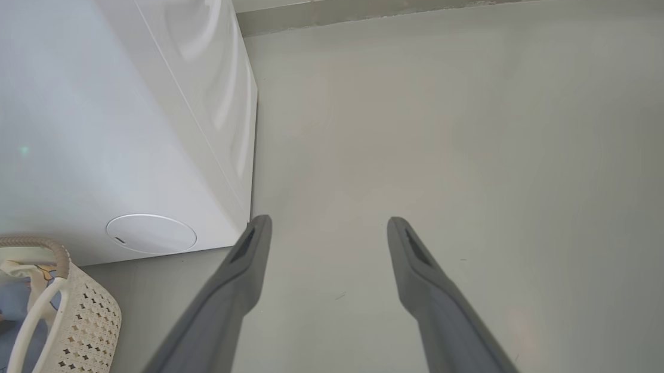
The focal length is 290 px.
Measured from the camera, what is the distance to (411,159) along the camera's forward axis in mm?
526

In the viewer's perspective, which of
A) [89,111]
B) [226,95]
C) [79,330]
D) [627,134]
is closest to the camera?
[89,111]

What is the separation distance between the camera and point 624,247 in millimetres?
404

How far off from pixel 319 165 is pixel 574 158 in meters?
0.426

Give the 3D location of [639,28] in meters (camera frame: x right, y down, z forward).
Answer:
(0.774, -0.396, 0.723)

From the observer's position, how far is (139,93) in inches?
8.40

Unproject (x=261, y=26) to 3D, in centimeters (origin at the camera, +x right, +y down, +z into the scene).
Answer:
(-20.9, -47.0, 84.1)

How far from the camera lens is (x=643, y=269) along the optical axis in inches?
15.18

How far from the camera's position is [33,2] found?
0.156 m

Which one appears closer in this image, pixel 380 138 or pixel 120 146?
pixel 120 146

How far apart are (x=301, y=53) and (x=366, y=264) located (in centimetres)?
60.0

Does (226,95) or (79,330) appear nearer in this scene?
(79,330)

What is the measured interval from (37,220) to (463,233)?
54.4 centimetres

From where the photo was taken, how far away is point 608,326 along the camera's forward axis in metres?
0.351

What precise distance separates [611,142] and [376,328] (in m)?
0.516

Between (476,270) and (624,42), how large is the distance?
74.6 cm

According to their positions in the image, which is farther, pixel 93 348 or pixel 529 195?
pixel 529 195

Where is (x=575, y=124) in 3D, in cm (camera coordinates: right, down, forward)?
(44.2, -11.2, 54.5)

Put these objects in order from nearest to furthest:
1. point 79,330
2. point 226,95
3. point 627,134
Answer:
point 79,330, point 226,95, point 627,134

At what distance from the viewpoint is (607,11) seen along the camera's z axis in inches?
31.25

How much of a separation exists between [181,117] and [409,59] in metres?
0.614

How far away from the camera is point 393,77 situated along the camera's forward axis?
2.226 feet

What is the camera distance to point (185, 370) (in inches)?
2.13
